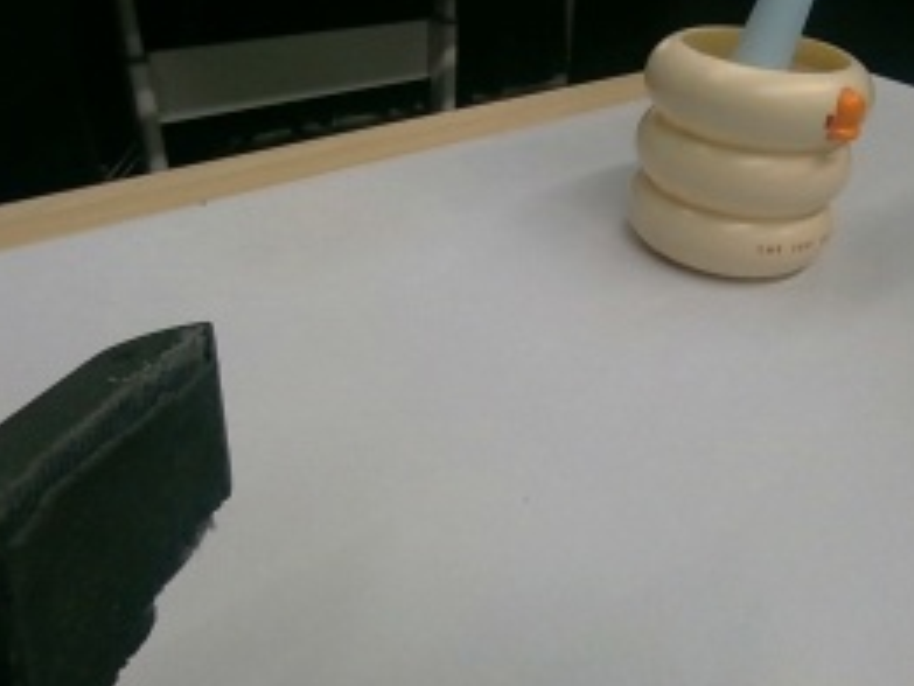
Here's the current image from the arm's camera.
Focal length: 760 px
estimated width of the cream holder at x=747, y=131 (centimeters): 9.4
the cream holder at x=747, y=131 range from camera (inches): 12.6
